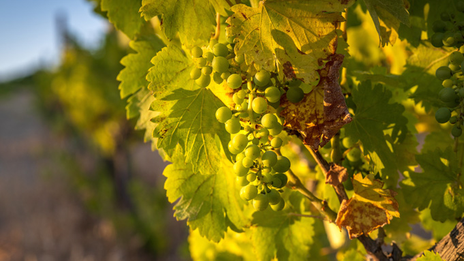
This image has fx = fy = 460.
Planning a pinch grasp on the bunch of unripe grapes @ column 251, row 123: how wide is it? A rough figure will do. 63 mm
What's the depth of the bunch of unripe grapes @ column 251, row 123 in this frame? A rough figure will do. 352 mm
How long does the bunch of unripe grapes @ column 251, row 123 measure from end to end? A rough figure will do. 132 mm
